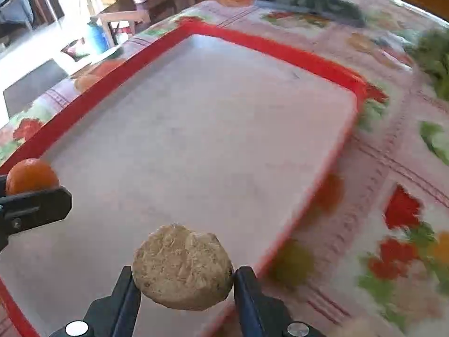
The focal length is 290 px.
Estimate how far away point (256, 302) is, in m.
0.09
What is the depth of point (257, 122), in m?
0.22
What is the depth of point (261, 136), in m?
0.21
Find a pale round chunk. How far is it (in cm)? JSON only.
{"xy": [182, 268], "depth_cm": 10.6}
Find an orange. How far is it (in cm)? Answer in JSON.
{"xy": [30, 174], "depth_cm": 14.3}
